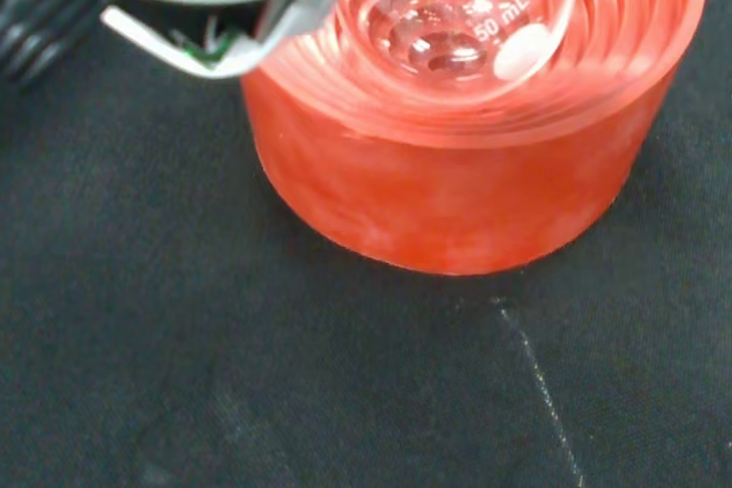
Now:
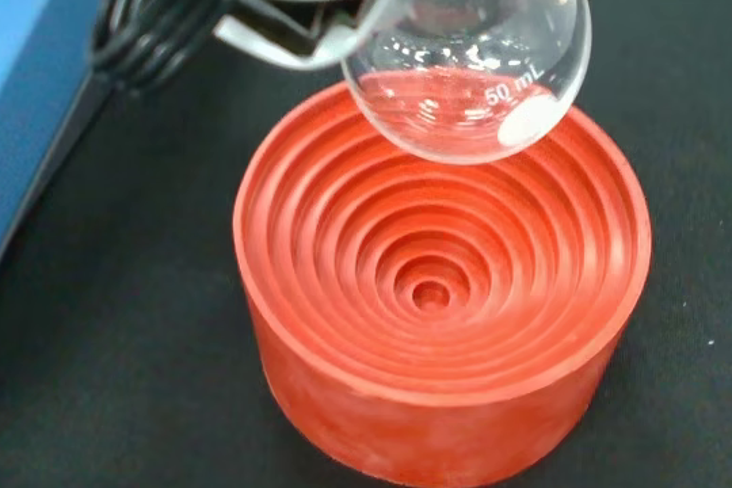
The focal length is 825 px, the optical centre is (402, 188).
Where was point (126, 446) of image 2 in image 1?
[108, 218]
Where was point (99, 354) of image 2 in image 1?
[81, 127]
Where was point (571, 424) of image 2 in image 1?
[596, 209]
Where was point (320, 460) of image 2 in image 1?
[318, 239]
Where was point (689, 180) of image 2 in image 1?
out of view
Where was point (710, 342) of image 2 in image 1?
out of view
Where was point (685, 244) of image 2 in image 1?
out of view
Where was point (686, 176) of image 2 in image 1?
out of view
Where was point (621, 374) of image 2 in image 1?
[656, 165]
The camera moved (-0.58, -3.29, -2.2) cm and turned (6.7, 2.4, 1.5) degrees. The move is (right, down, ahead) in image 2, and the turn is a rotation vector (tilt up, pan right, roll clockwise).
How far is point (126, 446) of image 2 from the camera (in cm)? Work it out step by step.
Same point in image 1: (108, 218)
Lens distortion: small
Without the rotation = (108, 218) rotated by (-6.7, -2.4, -1.5) degrees = (67, 325)
Disparity in y = 325 - 446 = -121 px
Pixels from centre = 325 - 188 = 137 px
Depth = (focal length * move down - pixels from centre * move ahead) / disparity = (825 * (-3.29) - 137 * (-2.2)) / (-121) = (-2714.25 - (-301.4)) / (-121) = -2412.85 / (-121) = 19.9 cm
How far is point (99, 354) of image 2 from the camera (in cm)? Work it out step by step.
Same point in image 1: (81, 127)
Lens distortion: small
Without the rotation = (81, 127) rotated by (-6.7, -2.4, -1.5) degrees = (41, 232)
Disparity in y = 232 - 354 = -122 px
Pixels from centre = 232 - 188 = 44 px
Depth = (focal length * move down - pixels from centre * move ahead) / disparity = (825 * (-3.29) - 44 * (-2.2)) / (-122) = (-2714.25 - (-96.8)) / (-122) = -2617.45 / (-122) = 21.5 cm
